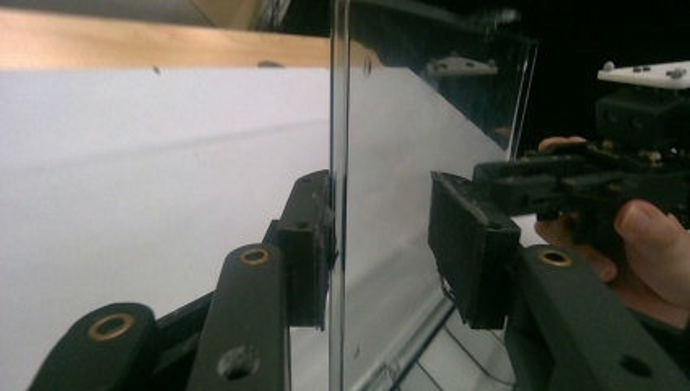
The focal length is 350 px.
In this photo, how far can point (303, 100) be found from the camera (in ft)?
1.114

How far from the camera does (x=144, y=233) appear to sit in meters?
0.175

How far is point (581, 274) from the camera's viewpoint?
0.064 metres

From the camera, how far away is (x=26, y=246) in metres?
0.147

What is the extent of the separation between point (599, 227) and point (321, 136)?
0.723 feet

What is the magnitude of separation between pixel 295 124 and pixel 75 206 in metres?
0.175

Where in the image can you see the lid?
(423,123)

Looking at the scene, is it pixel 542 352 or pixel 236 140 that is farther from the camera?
pixel 236 140

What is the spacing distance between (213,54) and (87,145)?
0.660ft

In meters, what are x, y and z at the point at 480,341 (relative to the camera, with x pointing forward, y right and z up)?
(0.230, 0.089, -0.095)

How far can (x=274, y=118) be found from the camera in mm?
296

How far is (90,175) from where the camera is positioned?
18.3 cm

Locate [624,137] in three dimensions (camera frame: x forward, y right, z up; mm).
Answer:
(224, 178, 37)

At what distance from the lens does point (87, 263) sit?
154 mm

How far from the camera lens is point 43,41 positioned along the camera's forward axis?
10.19 inches

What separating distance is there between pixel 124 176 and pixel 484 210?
0.189 meters

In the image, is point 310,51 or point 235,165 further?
point 310,51

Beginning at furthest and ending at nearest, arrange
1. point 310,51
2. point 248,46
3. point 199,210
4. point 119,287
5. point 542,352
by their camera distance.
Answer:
point 310,51 → point 248,46 → point 199,210 → point 119,287 → point 542,352
